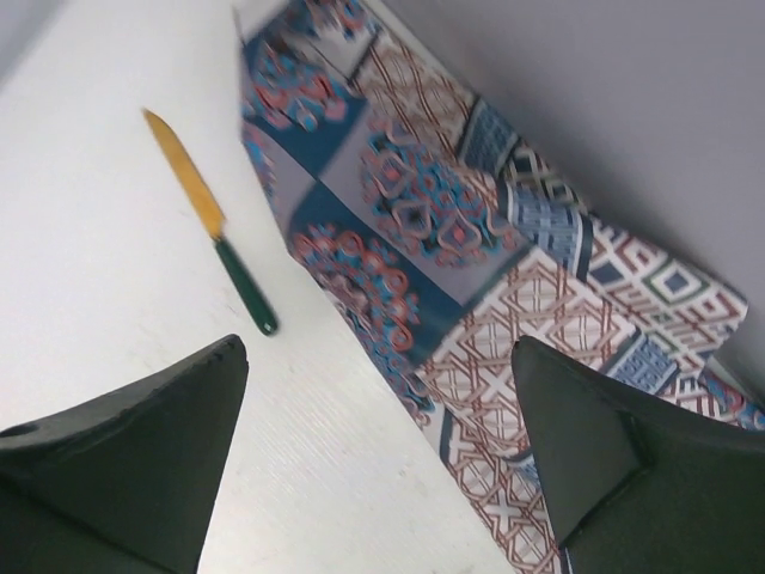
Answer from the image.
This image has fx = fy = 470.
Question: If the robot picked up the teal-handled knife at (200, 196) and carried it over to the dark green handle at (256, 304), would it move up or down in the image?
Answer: down

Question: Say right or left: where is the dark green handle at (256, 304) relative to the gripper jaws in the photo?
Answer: left

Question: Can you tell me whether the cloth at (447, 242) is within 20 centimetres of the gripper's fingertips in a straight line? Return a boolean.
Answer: True

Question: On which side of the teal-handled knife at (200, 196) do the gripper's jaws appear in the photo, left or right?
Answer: right

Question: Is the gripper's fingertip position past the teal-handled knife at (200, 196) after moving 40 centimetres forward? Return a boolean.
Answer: True

